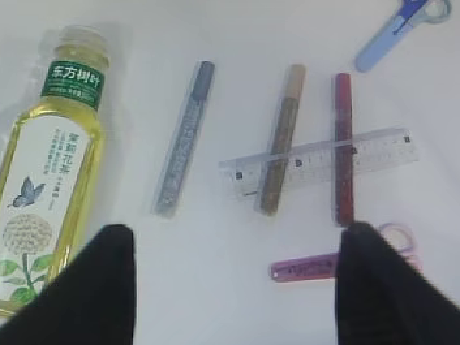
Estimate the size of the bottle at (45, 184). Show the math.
Physical size ≈ 19.8 cm
Edges: (4, 315), (93, 32)
Size in pixels = sqrt((93 - 4)^2 + (315 - 32)^2) = 297 px
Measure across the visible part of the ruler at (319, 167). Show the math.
Physical size ≈ 3.0 cm
Edges: (315, 144), (322, 181)
Size in pixels = sqrt((322 - 315)^2 + (181 - 144)^2) = 38 px
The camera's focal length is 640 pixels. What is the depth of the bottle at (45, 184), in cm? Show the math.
Depth = focal length * physical size / size in pixels = 640 * 19.8 / 297 = 42.7 cm
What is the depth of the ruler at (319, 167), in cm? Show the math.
Depth = focal length * physical size / size in pixels = 640 * 3.0 / 38 = 50.5 cm
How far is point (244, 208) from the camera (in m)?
0.497
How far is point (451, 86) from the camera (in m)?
0.577
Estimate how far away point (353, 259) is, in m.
0.105
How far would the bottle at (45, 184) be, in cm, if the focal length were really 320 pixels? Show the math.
Depth = focal length * physical size / size in pixels = 320 * 19.8 / 297 = 21.3 cm
